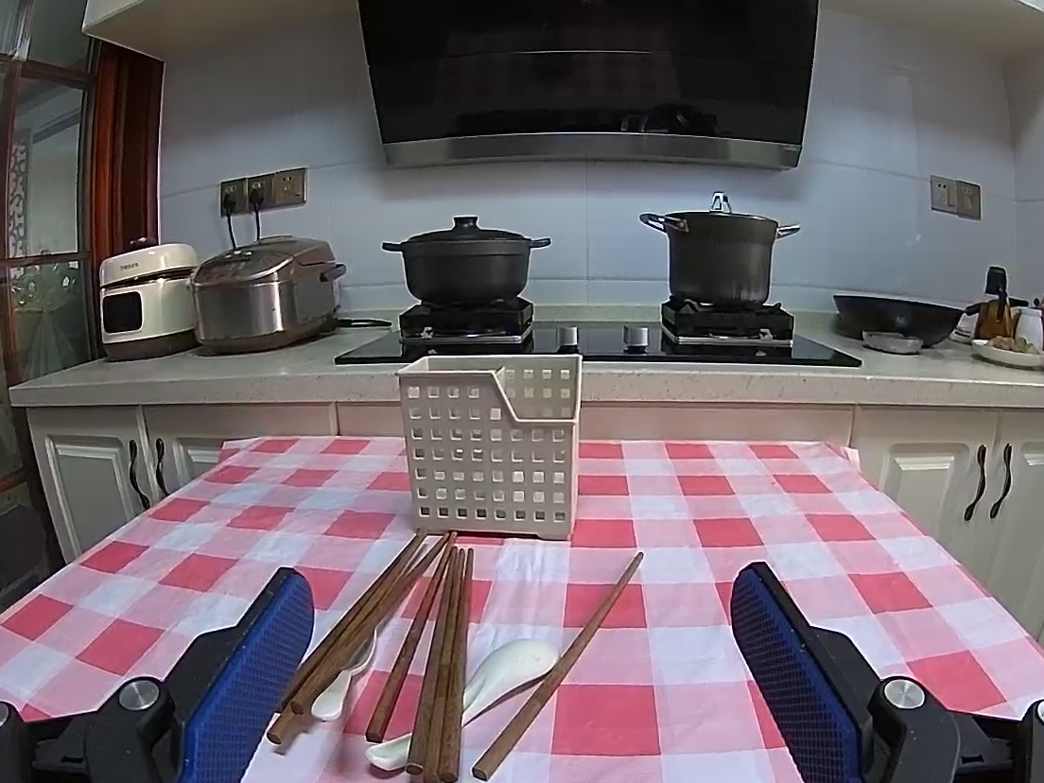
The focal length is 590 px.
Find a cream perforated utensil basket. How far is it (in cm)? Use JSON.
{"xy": [493, 448], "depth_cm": 47.7}
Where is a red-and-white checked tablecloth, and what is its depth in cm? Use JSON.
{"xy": [710, 581], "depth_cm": 41.7}
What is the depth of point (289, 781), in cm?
23.5
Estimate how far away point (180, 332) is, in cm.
108.7
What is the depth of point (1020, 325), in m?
0.894
